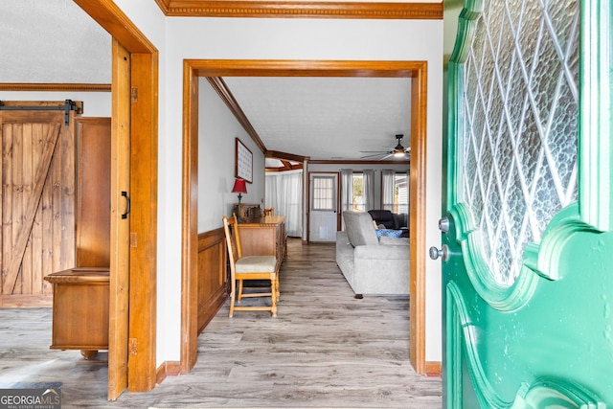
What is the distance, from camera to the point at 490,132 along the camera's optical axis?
812 millimetres

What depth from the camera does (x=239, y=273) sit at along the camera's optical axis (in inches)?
116

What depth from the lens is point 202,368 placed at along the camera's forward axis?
198cm

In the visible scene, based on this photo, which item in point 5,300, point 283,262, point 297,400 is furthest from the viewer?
point 283,262

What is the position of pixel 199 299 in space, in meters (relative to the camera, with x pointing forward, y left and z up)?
(2.62, 0.96, -0.85)

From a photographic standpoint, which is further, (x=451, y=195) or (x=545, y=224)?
(x=451, y=195)

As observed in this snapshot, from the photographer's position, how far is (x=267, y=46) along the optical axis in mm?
1953

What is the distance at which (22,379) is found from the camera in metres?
1.85

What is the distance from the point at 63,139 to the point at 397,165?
7.41m

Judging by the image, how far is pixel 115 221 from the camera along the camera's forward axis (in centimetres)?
163

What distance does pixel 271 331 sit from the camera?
2.53 meters

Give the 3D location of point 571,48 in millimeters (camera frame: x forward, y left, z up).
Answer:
(528, -481, 283)

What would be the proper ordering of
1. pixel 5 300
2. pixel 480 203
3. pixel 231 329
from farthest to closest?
pixel 5 300, pixel 231 329, pixel 480 203

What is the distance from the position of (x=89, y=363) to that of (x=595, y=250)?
2.70 metres

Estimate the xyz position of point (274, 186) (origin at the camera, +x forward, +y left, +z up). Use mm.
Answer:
(9516, 1049, 595)

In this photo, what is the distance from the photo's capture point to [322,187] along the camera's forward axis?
8.41 meters

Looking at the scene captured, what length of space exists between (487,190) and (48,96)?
4169 mm

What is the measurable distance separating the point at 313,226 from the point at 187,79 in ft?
21.9

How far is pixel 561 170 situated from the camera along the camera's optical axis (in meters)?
0.56

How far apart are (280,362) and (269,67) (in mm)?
2033

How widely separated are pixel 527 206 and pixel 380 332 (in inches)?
86.3

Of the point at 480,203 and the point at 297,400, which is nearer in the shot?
the point at 480,203

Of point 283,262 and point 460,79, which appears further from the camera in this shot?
point 283,262
